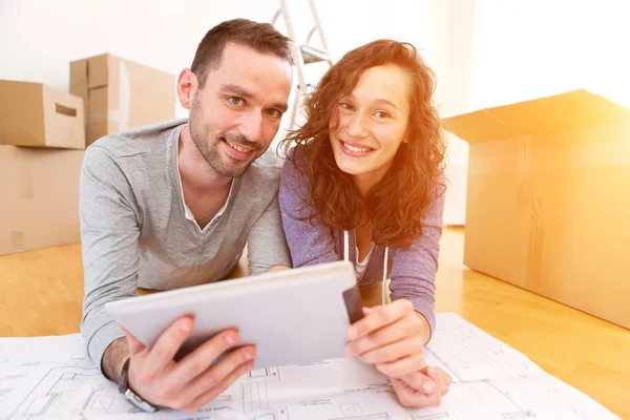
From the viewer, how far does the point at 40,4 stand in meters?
1.74

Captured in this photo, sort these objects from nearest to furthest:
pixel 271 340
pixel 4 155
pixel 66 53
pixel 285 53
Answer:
pixel 271 340, pixel 285 53, pixel 4 155, pixel 66 53

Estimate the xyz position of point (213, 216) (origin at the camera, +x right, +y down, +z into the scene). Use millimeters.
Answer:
(-222, 15, 863)

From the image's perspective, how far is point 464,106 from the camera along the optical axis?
2.57 metres

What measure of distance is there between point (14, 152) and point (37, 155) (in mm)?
85

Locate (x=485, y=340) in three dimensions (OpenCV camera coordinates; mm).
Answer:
(319, 244, 735)

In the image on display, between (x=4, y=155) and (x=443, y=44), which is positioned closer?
(x=4, y=155)

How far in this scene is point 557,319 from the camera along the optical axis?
94 cm

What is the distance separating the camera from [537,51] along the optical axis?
6.48 feet

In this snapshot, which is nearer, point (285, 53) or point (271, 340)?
point (271, 340)

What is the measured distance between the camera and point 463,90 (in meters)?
2.59

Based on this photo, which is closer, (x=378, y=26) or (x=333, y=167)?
(x=333, y=167)

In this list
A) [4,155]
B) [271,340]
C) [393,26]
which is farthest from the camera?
[393,26]

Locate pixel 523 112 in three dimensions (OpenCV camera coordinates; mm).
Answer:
(547, -255, 1032)

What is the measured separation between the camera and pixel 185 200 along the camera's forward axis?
0.82 metres

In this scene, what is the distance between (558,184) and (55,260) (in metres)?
1.69

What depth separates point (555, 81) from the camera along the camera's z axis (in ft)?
6.21

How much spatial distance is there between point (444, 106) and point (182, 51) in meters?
1.75

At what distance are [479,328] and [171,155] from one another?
29.4 inches

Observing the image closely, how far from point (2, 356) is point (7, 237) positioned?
45.7 inches

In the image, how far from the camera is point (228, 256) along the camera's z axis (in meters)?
0.97

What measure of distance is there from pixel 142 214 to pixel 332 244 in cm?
39

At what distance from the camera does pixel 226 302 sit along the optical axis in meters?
0.35
